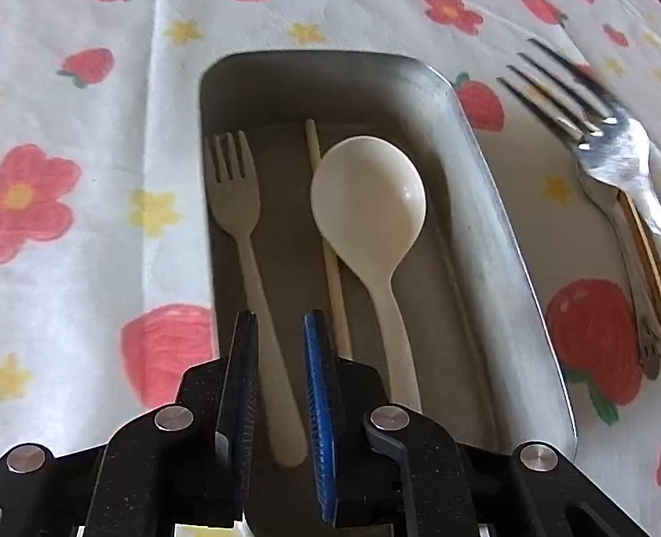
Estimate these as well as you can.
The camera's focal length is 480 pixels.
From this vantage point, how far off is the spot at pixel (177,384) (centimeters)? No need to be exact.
19
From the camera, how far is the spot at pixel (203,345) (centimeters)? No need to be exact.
20
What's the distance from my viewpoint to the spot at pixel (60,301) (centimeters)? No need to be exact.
19
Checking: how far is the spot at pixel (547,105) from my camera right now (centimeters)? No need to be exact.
32
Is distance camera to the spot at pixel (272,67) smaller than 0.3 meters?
yes
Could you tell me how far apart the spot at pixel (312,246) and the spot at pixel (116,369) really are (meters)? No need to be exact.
0.11
